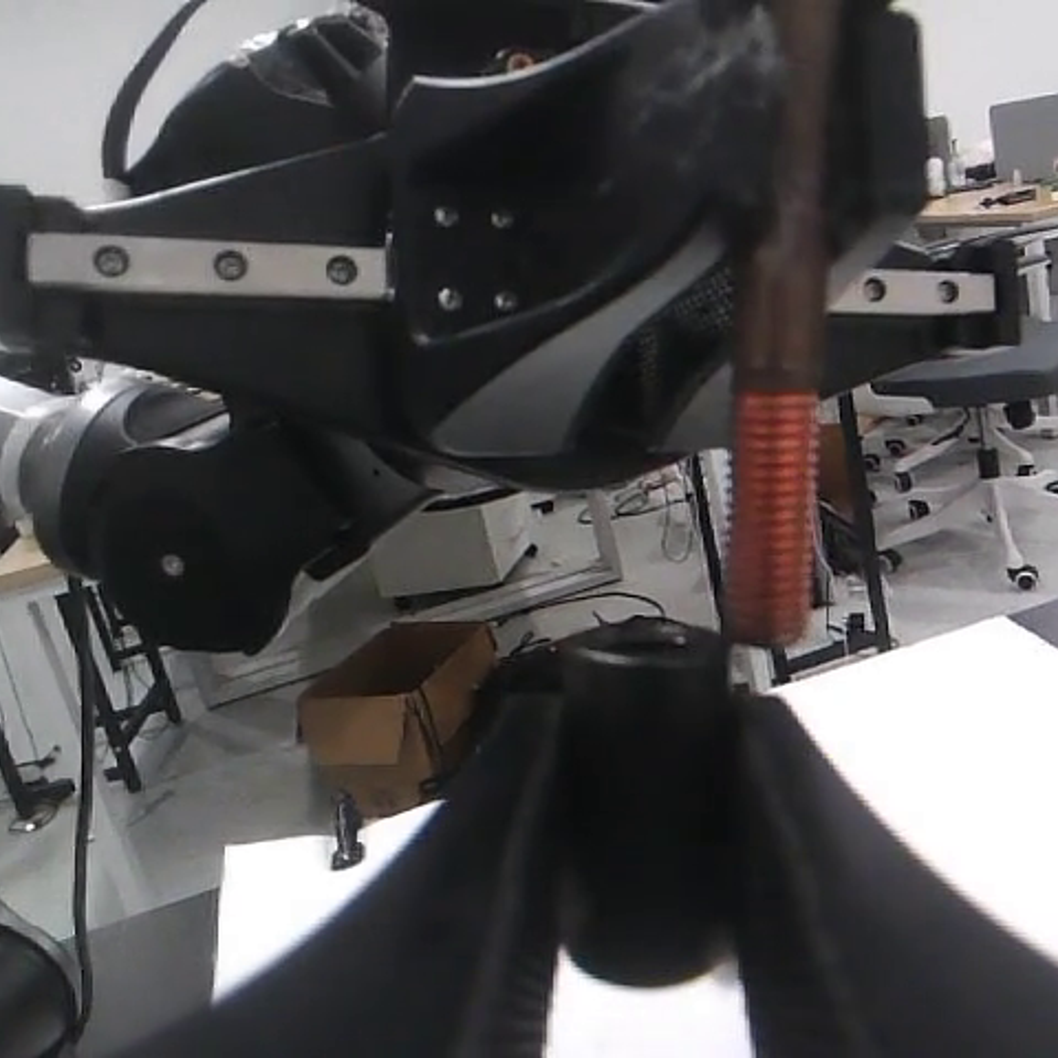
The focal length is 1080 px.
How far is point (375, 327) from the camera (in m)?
0.160
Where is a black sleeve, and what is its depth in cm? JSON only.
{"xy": [644, 805], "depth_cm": 10.4}
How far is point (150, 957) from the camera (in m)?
0.673
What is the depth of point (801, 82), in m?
0.099
